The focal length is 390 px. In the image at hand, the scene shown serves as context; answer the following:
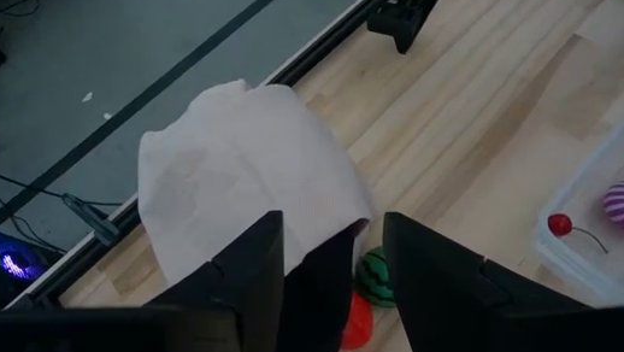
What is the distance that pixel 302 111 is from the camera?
326 mm

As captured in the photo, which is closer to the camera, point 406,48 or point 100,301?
point 100,301

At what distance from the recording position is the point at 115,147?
1533mm

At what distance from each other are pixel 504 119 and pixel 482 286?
0.501 m

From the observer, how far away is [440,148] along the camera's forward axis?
19.59 inches

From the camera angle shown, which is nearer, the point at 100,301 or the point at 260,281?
the point at 260,281

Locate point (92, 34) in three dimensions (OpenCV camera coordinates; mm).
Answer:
(-1069, -688, 1834)

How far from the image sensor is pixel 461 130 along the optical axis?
50.6 cm

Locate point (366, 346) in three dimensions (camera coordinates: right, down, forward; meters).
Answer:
(0.057, 0.177, 0.410)

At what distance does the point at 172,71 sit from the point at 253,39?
0.384 metres

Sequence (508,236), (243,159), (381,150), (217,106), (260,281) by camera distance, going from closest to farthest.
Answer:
(260,281), (243,159), (217,106), (508,236), (381,150)

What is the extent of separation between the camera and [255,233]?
0.091 metres

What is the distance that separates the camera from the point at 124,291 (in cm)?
45.8

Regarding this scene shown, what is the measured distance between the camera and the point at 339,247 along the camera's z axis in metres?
0.266

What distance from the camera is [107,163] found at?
150.6 cm

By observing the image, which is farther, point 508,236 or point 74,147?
point 74,147

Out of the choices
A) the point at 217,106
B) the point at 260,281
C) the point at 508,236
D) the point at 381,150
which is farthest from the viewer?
the point at 381,150

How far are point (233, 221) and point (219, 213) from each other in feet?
0.050

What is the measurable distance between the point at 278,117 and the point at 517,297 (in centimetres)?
26.3

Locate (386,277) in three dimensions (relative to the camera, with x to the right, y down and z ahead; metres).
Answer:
(0.073, 0.100, 0.388)

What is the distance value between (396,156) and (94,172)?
1379 millimetres

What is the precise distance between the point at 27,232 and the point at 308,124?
1535mm

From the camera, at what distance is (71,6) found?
1941mm
